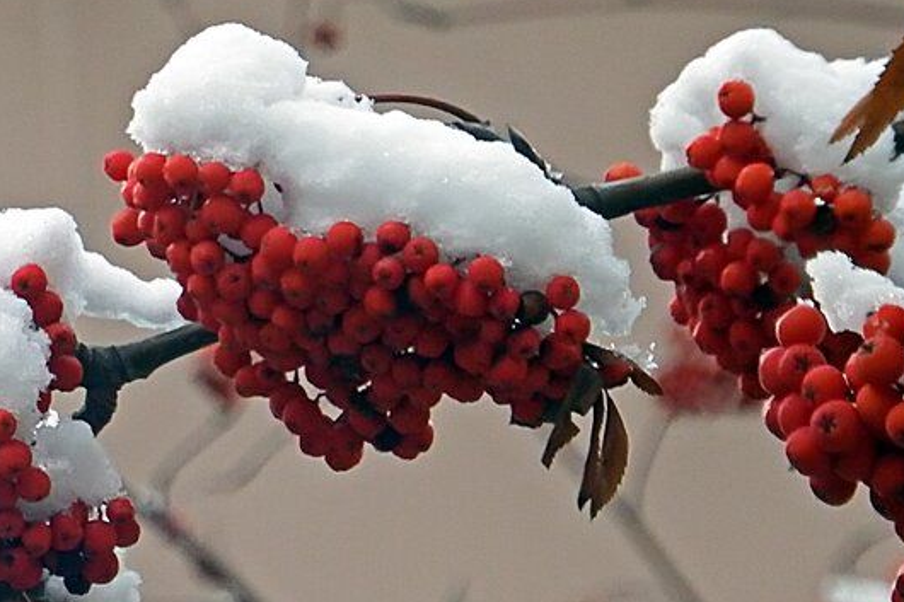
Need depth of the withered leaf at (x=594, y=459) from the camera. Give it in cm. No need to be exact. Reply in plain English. From the lens, the withered leaf at (x=594, y=459) is about 57 cm away.
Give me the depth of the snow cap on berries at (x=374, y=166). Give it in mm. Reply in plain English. Seen from the camera, the snow cap on berries at (x=374, y=166) lies at a depth of 553 mm.
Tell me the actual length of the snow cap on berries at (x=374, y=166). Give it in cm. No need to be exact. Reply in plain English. Tip to tip, the snow cap on berries at (x=374, y=166) measures about 11 cm.
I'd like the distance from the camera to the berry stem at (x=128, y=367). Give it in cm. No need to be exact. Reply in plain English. The z-distance from the camera to the berry stem at (x=128, y=367) is 58 cm.
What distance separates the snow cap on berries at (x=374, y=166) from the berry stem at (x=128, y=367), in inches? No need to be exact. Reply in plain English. The direct distance between the snow cap on berries at (x=374, y=166) and the berry stem at (x=128, y=367) works out to 3 in.
